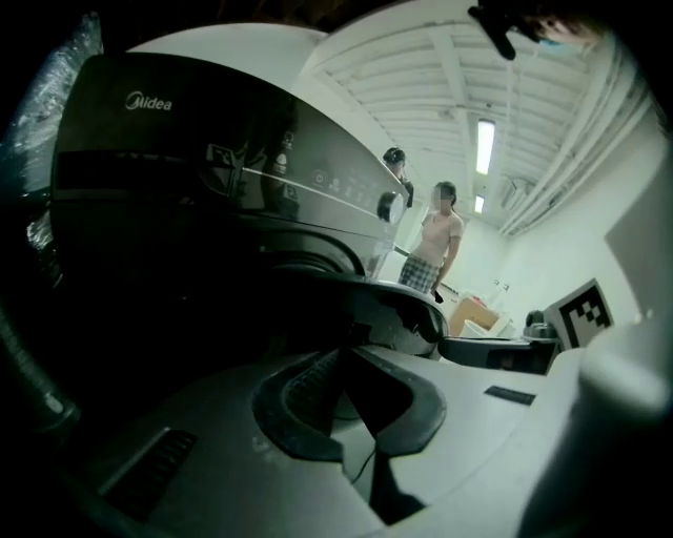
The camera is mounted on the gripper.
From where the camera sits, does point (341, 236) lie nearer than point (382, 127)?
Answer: yep
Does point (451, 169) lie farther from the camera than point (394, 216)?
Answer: yep
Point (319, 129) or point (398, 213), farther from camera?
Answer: point (398, 213)
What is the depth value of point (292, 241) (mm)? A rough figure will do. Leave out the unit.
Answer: 196
